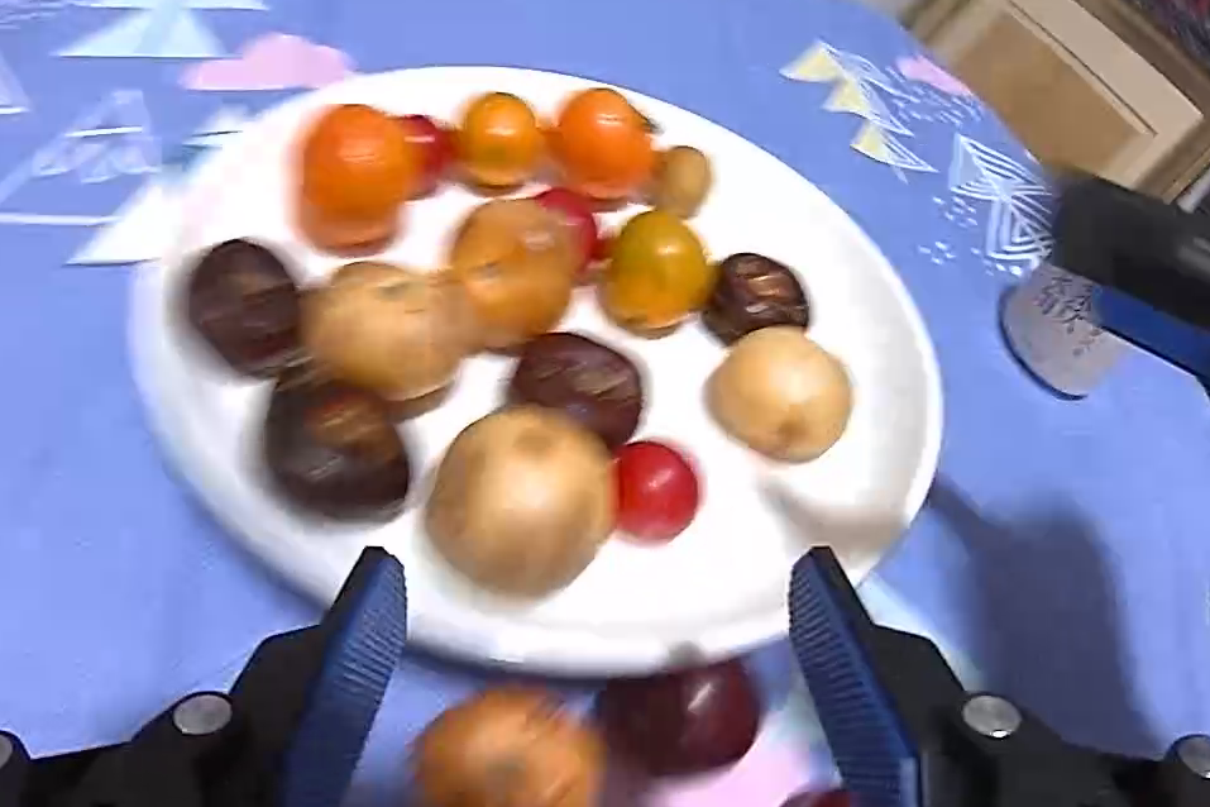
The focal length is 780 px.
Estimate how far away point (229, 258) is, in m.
0.20
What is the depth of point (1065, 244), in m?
0.12
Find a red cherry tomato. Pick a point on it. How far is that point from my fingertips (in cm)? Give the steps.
Where the fingertips would meet: pixel (593, 573), depth ~ 13.1 cm
Red cherry tomato: pixel (655, 487), depth ~ 19.7 cm
Ahead = object depth - fingertip depth = 19.7 - 13.1 = 6.6 cm
Right of the fingertips ~ 1.6 cm
Down from the fingertips ~ -0.5 cm
Straight-line distance = sqrt(ahead**2 + right**2 + down**2) = sqrt(6.6**2 + 1.6**2 + (-0.5)**2) = 6.8 cm
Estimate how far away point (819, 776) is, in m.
0.19
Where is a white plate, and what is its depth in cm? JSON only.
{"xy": [874, 348], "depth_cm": 26.7}
